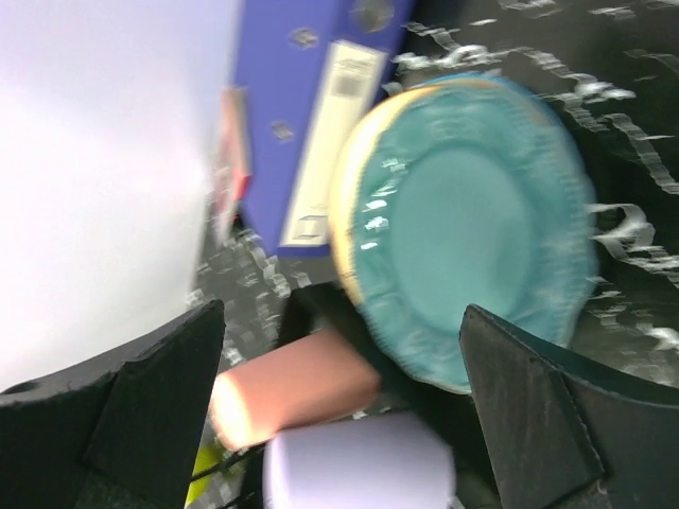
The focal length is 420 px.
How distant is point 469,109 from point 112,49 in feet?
1.421

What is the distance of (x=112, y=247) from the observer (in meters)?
0.625

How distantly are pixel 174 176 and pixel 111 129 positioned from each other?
0.110 m

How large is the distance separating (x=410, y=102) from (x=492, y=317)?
0.223 metres

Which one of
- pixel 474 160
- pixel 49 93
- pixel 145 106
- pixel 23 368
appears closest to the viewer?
pixel 474 160

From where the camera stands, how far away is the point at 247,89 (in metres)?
0.484

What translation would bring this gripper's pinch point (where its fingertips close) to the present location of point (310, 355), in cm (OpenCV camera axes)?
(-2.7, 6.4, 20.9)

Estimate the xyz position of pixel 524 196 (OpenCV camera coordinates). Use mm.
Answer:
(109, -37, 248)

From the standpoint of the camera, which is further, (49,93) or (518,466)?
(49,93)

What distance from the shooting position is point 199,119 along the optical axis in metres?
0.587

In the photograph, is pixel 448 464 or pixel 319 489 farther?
pixel 448 464

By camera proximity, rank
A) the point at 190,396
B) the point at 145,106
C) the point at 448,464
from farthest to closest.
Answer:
the point at 145,106 → the point at 448,464 → the point at 190,396

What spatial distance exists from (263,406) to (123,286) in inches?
18.68

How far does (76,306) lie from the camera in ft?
2.130

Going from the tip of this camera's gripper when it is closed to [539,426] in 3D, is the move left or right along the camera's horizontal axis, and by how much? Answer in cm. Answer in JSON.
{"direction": "right", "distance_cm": 4.4}

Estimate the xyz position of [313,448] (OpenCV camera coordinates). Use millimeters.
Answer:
(-22, 137, 300)

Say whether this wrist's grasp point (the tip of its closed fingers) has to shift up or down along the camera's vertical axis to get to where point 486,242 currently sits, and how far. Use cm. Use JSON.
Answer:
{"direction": "up", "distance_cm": 3.0}

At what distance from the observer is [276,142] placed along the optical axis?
0.398 metres

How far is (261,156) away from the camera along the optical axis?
1.427ft

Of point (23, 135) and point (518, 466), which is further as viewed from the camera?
point (23, 135)

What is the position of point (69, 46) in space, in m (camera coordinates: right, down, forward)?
(-0.301, -0.234, 0.451)

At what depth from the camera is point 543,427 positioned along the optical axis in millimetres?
87

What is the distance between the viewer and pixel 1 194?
497 mm

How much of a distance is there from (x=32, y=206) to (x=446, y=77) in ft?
1.724

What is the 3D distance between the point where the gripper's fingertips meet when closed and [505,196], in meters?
0.163

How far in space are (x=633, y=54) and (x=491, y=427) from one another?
0.239 metres

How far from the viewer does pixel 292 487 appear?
0.285 meters
